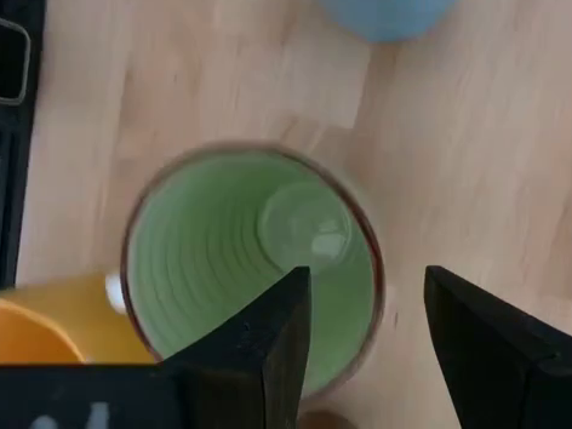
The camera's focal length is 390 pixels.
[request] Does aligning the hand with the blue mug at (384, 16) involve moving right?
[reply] Yes
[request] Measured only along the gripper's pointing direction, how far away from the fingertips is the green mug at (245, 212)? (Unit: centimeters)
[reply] 9.5cm
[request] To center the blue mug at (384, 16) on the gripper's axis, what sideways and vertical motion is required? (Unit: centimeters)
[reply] Right by 1.5cm, then up by 8.0cm
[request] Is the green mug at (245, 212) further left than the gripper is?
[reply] Yes
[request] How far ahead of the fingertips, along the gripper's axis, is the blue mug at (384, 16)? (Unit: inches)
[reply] 5.2in
